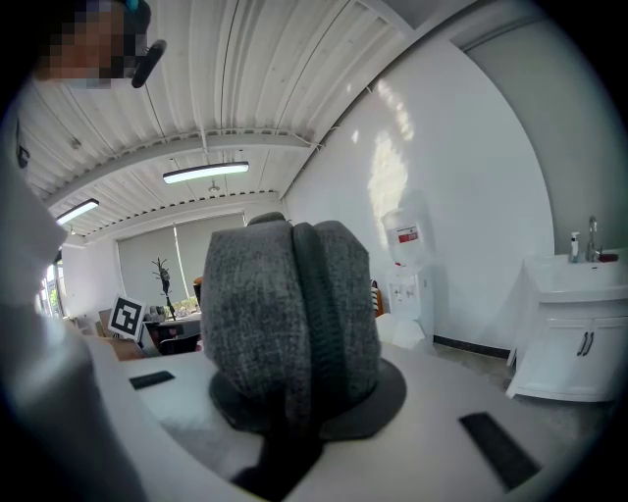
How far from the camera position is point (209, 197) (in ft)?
9.217

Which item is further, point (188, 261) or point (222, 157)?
point (188, 261)

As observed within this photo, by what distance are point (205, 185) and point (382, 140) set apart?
2991mm

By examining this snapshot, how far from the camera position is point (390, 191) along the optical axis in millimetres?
1287

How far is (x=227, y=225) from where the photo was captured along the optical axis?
10.427ft

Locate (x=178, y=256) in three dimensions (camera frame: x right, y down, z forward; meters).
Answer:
(-3.059, -0.013, 2.660)

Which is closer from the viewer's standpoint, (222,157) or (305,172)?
(222,157)

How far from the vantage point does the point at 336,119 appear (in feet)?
4.676

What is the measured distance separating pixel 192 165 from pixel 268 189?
6.058 ft

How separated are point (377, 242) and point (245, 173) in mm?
2539

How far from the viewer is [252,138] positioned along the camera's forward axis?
1556 millimetres

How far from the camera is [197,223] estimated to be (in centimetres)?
288.1

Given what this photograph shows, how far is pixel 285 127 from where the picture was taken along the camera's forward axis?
162.3 centimetres

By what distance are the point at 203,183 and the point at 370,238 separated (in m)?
3.010

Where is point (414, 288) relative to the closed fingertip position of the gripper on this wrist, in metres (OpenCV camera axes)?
(0.753, 0.184, 0.866)

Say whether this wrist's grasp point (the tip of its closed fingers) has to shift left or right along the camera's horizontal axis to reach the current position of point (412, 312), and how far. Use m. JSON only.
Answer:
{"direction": "right", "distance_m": 0.785}

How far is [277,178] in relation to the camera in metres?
2.946

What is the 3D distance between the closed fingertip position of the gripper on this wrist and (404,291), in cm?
120.9

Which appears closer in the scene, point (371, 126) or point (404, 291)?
point (404, 291)

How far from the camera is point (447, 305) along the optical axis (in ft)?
3.252

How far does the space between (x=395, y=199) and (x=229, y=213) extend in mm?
3390

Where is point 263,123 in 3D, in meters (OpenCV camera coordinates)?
(-0.637, -1.688, 1.444)

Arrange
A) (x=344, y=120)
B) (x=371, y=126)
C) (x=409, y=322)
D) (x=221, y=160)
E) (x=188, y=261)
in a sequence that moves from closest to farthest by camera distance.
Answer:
1. (x=409, y=322)
2. (x=371, y=126)
3. (x=344, y=120)
4. (x=221, y=160)
5. (x=188, y=261)

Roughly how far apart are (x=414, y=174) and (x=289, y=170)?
235.7 cm

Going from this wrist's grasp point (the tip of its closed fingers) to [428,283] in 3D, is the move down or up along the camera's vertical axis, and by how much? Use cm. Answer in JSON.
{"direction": "down", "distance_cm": 16.5}

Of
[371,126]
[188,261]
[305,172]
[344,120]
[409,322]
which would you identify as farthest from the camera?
[188,261]

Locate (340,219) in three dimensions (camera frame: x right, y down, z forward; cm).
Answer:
(36.2, -53.0, 203.0)
